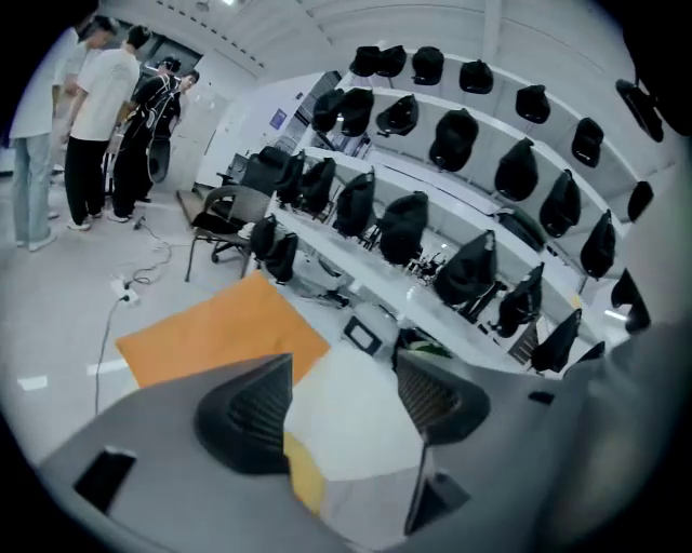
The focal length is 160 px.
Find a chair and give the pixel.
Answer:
(222, 221)

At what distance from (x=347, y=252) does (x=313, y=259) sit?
479mm

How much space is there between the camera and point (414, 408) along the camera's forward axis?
7.0cm

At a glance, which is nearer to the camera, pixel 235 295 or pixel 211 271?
pixel 235 295

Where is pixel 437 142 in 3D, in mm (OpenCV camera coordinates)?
(313, -460, 424)

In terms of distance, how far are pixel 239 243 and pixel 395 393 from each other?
106.5cm

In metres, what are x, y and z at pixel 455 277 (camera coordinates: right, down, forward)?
(0.311, 0.005, 0.414)

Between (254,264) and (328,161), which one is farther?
(254,264)

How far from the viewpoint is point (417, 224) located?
0.440 meters

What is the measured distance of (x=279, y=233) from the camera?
75.7 centimetres

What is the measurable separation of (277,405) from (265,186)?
1.864m

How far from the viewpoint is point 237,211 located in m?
1.062

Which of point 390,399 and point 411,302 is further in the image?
point 411,302

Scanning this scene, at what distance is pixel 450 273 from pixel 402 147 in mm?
1033

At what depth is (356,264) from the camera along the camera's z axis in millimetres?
622

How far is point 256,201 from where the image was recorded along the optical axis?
1.093 meters

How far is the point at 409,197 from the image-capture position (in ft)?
1.435

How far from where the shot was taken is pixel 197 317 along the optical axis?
12.32 inches
